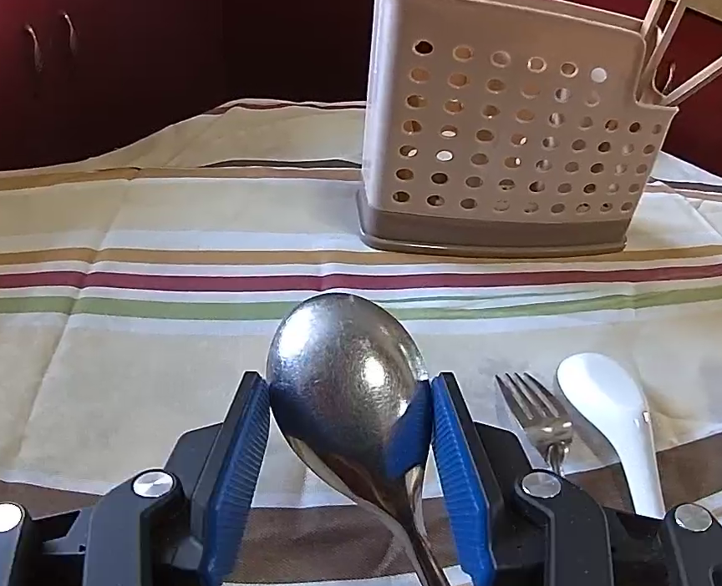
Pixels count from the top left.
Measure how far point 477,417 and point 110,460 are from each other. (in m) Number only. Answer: 0.151
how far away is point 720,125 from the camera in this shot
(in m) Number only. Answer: 0.574
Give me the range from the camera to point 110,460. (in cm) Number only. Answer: 17.7
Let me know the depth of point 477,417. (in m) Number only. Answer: 0.210
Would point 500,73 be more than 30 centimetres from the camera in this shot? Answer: No
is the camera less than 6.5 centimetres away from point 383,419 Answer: No
